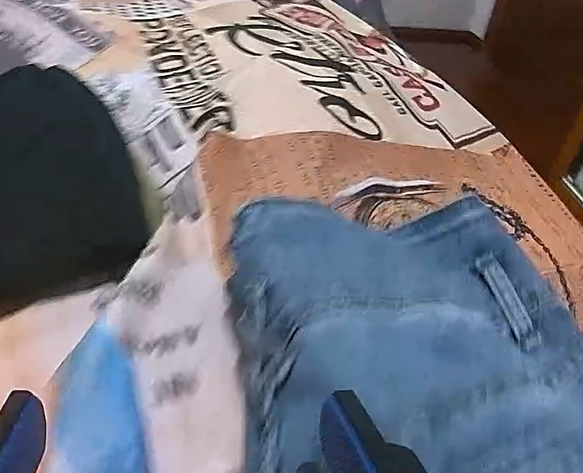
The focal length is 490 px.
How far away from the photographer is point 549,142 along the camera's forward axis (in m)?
1.742

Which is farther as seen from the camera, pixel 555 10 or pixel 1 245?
pixel 555 10

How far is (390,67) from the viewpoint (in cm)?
53.1

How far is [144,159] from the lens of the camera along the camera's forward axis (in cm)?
37.9

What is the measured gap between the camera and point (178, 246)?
0.303m

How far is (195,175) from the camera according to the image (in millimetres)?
340

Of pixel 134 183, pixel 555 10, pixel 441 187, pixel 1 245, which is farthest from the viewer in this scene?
pixel 555 10

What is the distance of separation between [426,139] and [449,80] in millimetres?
1586

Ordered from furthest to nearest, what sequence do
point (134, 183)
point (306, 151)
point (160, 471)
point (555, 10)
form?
point (555, 10)
point (306, 151)
point (134, 183)
point (160, 471)

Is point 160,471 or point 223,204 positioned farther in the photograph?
point 223,204

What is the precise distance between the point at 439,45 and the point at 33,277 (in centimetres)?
226.6

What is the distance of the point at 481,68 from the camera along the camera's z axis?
81.26 inches

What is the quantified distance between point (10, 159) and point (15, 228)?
6.4 cm

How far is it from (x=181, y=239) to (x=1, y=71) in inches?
13.74

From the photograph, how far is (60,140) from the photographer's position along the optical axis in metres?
0.324

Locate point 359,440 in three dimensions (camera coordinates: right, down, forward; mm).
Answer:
(15, 39, 90)

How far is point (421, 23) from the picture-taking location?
206.0cm

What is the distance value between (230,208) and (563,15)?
203.8cm

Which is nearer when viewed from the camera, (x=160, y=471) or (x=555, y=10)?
(x=160, y=471)

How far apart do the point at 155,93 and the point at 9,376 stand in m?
0.317

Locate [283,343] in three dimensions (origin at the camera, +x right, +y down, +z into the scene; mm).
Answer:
(-2, 39, 178)

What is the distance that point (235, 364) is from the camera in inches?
9.29

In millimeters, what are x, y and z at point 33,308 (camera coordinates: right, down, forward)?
(-155, 43, 267)
